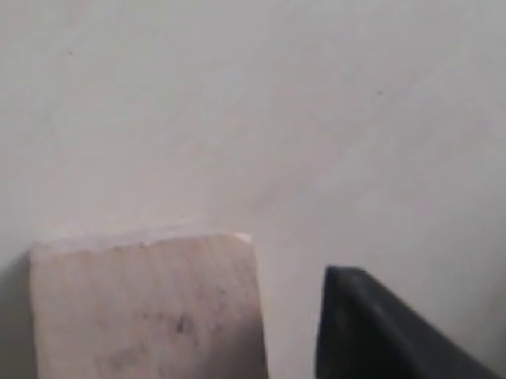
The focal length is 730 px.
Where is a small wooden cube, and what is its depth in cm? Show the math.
Position in the image: (149, 327)
Opposite edges: (39, 375), (264, 351)
Size in pixels = sqrt((264 - 39)^2 + (375 - 351)^2) = 226 px
Physical size: about 3.7 cm
Depth = focal length * physical size / size in pixels = 730 * 3.7 / 226 = 12.0 cm
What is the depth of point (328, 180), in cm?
16.8
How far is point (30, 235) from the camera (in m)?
0.16
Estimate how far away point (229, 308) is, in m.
0.12
